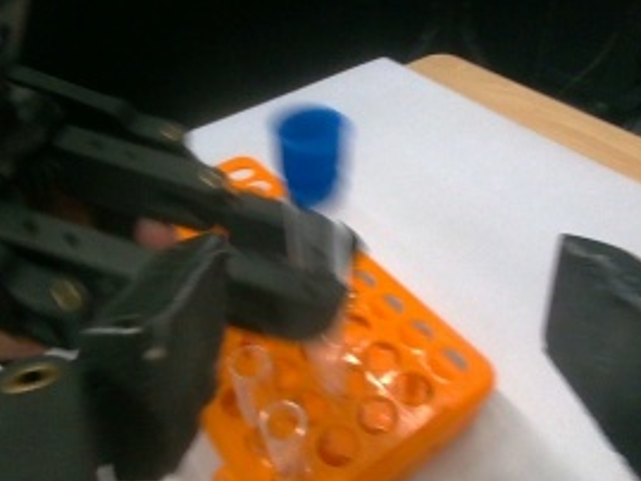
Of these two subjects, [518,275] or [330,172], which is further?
[518,275]

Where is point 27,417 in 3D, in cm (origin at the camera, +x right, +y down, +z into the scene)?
(-3.2, 1.9, 5.6)

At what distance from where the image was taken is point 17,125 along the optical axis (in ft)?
0.497

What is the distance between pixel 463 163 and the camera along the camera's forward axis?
0.447 meters

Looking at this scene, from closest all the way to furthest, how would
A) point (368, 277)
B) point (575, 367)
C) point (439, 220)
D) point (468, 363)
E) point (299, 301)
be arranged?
point (575, 367), point (299, 301), point (468, 363), point (368, 277), point (439, 220)

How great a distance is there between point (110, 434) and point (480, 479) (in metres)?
0.233

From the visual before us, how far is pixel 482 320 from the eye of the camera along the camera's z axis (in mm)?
323

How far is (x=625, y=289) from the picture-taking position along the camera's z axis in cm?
8.1

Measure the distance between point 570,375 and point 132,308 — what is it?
0.255 ft

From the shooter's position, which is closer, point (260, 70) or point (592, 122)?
point (592, 122)

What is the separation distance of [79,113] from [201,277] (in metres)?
0.112

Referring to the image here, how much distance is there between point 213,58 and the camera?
1069mm

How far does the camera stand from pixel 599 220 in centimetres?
38.3

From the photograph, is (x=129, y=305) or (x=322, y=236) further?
(x=322, y=236)

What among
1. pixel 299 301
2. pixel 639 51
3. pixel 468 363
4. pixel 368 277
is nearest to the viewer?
pixel 299 301

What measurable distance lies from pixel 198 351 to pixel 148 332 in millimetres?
15

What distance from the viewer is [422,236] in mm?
382

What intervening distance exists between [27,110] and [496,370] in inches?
10.34

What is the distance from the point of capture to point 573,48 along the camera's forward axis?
4.682 feet

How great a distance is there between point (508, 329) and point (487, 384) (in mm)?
87

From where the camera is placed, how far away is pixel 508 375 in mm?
294

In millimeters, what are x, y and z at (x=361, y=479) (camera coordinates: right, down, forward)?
(17, 98, 210)

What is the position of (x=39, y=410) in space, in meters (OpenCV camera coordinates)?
(-0.031, 0.019, 0.057)
